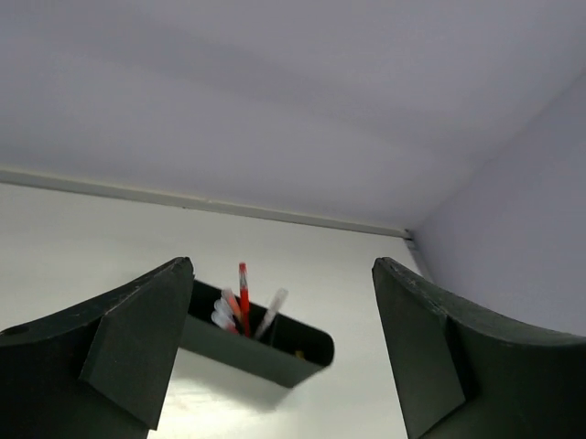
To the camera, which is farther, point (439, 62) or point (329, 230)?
point (329, 230)

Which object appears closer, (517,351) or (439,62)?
(517,351)

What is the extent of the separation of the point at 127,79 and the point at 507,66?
0.597m

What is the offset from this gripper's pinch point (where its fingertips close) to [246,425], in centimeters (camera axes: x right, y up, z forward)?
(-5.7, -24.2, 30.8)

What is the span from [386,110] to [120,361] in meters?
0.606

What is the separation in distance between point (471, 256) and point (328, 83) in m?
0.504

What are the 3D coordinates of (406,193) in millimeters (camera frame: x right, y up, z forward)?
(250, 71, 804)

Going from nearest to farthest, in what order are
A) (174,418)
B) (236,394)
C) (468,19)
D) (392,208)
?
(174,418) < (236,394) < (468,19) < (392,208)

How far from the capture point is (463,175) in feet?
2.608

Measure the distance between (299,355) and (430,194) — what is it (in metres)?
0.510

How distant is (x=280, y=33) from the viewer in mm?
476

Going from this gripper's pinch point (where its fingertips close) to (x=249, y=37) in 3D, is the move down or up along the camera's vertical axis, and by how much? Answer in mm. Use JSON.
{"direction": "up", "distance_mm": 264}

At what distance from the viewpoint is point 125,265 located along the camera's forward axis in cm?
52.4

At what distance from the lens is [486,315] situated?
84 millimetres

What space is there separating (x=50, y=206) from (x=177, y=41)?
1.009 ft

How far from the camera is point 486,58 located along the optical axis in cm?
57.2

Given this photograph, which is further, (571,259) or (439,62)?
(571,259)

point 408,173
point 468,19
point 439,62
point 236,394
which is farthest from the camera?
point 408,173

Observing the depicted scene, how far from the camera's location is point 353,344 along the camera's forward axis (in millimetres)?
619

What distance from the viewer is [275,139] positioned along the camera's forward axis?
2.006 feet

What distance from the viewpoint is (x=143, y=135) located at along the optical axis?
55.2 centimetres

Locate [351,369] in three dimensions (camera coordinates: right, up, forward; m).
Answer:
(0.091, -0.238, 0.583)

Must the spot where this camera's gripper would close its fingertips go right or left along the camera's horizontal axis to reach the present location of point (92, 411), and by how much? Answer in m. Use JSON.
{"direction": "left", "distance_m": 0.039}

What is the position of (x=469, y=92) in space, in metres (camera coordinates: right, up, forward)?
(0.302, 0.230, 0.618)

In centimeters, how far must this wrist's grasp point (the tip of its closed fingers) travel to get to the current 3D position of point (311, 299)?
50.6

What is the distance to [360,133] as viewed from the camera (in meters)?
0.641

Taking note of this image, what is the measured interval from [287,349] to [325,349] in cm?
5.9
